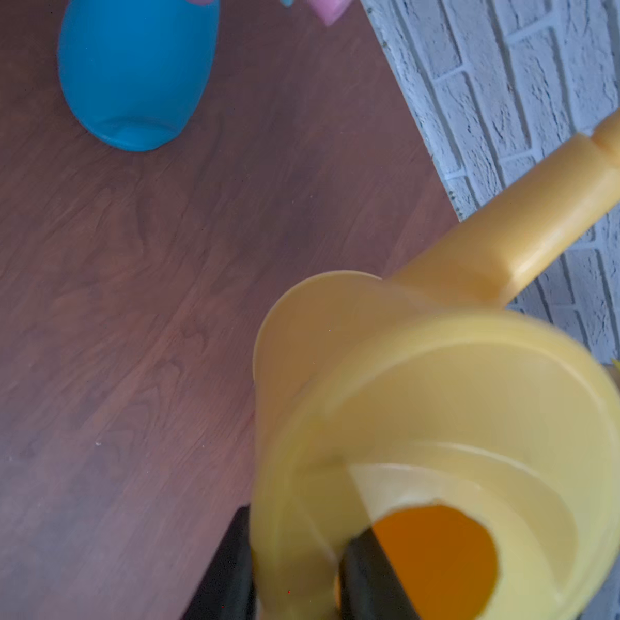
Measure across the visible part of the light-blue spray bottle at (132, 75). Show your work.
True size: about 8.9 cm
Edges: (59, 75), (209, 75)
Apparent size = 209 - 59 = 150 px
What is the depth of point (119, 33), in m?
0.173
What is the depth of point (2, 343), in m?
0.227
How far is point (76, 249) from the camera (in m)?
0.249
